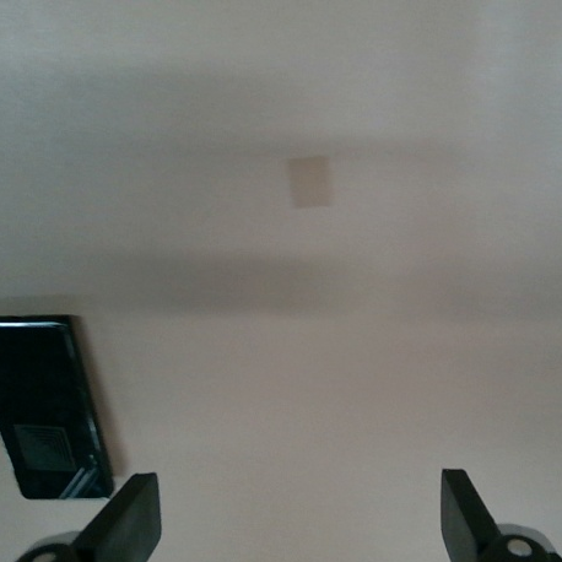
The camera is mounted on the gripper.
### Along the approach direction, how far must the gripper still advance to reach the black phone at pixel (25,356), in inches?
Approximately 6.3 in

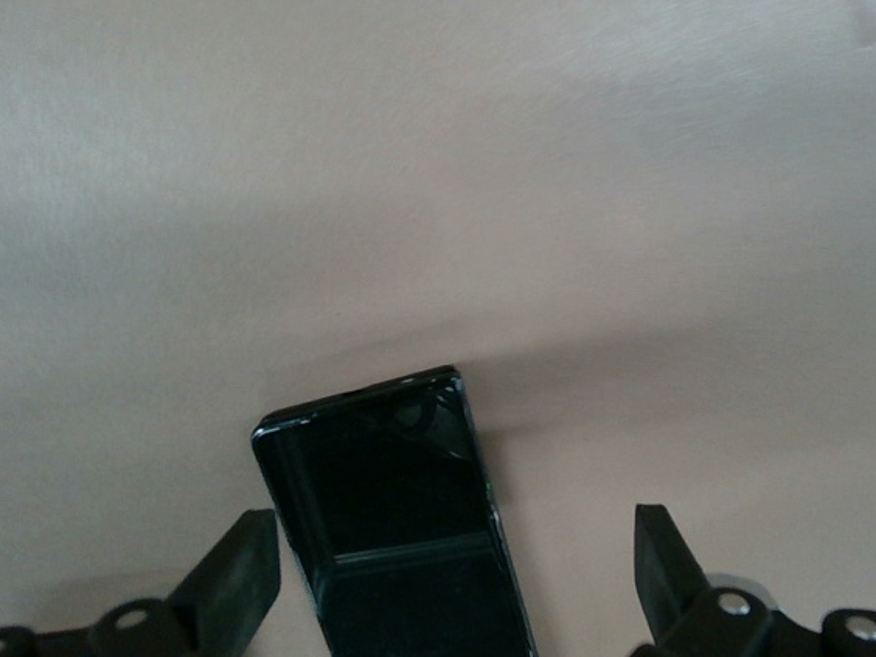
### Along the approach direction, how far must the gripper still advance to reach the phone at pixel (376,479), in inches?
Approximately 1.5 in

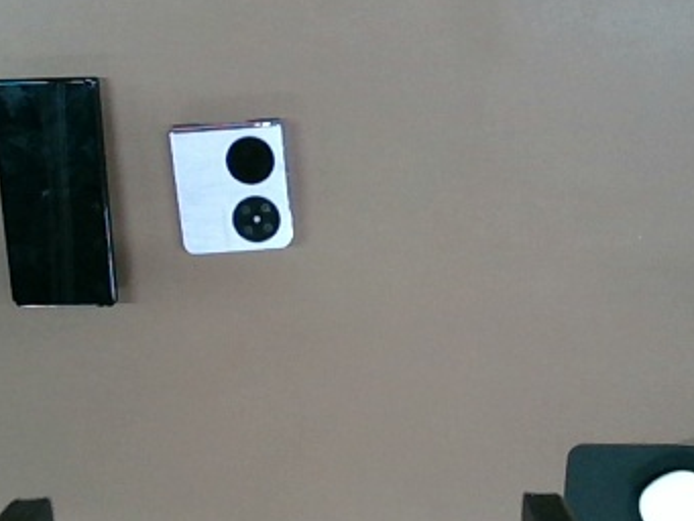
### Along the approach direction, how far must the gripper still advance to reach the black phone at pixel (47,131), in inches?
Approximately 14.3 in

